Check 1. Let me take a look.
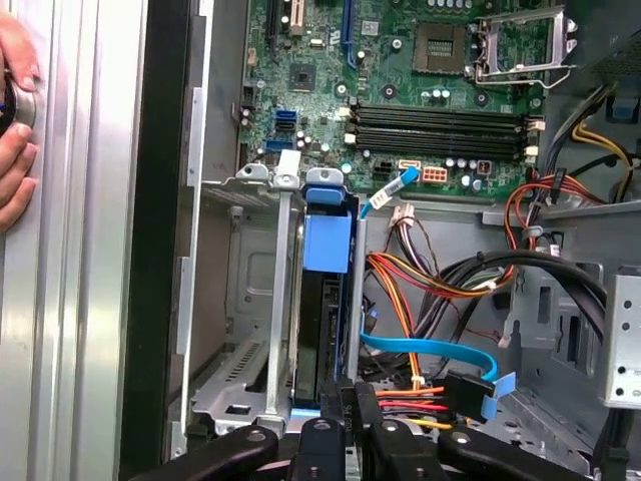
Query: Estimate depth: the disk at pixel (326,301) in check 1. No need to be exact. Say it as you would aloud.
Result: Eight inches
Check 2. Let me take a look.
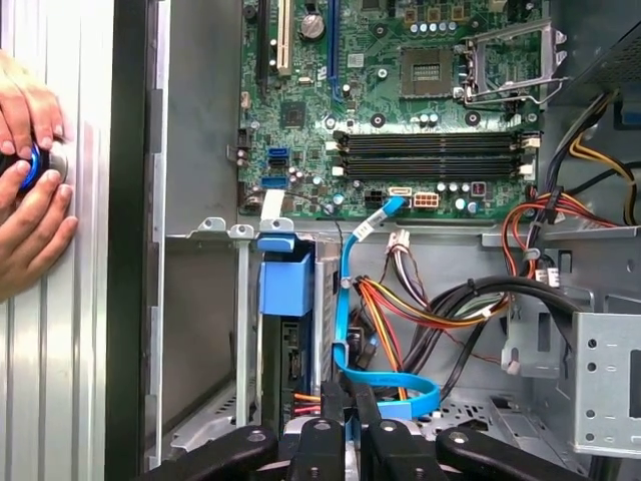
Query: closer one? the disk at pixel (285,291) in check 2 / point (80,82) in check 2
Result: The disk at pixel (285,291) in check 2
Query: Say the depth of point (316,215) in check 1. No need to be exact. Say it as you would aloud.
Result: Seven inches
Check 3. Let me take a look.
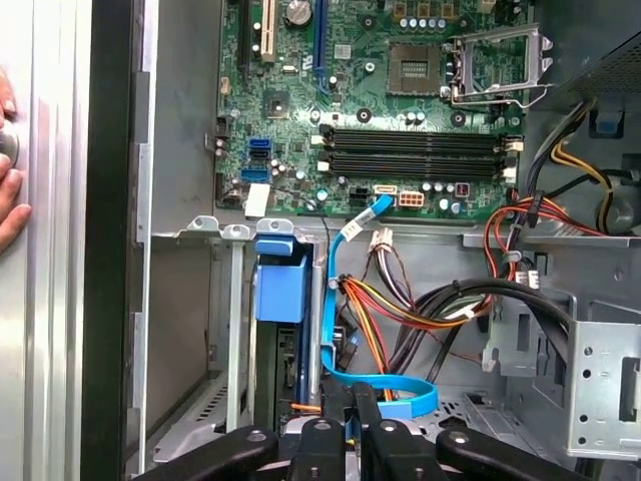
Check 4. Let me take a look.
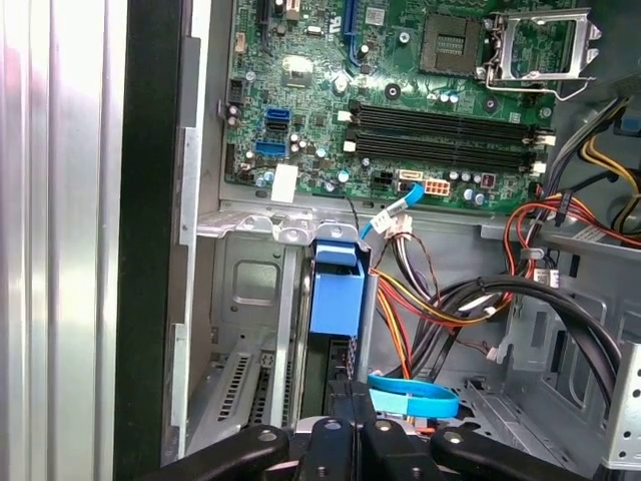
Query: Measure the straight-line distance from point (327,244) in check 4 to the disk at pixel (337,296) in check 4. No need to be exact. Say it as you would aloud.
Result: One inch
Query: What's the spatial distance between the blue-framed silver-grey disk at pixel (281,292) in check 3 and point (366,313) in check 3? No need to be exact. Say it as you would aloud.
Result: Four inches
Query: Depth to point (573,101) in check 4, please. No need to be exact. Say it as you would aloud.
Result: Twelve inches
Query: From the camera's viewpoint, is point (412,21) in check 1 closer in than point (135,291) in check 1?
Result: No
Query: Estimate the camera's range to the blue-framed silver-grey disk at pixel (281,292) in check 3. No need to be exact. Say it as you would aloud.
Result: Seven inches
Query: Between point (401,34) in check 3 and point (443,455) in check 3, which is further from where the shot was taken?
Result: Point (401,34) in check 3
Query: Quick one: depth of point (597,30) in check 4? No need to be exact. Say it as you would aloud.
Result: Ten inches
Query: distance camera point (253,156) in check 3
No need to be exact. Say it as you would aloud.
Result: Thirteen inches
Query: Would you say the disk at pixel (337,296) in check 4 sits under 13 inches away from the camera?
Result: Yes
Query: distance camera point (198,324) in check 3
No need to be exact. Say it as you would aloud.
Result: Twelve inches
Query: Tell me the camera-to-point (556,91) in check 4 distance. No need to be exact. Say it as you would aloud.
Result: Eleven inches
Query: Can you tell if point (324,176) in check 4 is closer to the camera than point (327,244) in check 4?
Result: No
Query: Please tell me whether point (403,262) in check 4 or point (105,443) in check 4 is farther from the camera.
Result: Point (403,262) in check 4
